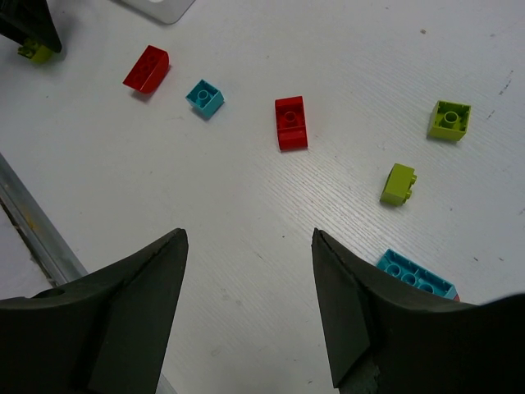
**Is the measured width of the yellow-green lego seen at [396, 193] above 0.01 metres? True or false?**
True

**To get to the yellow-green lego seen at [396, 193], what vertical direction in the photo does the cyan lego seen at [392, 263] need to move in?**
Up

